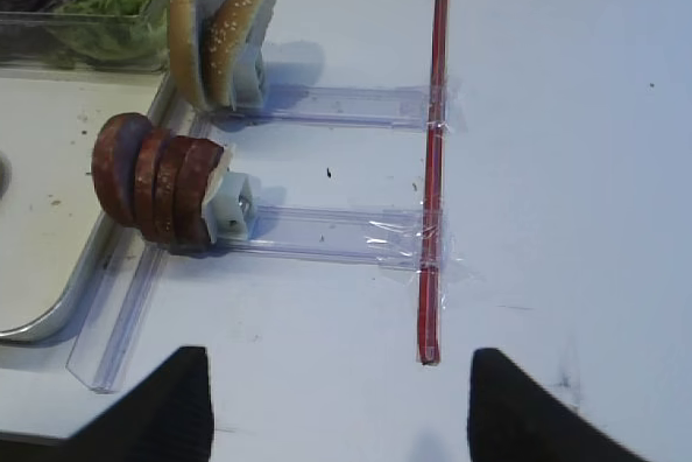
[INFO] lateral gap to the white stop seen at (231, 202): left: 6.0cm
[INFO] the white stop seen at (231, 202) distance along gripper axis: 20.1cm
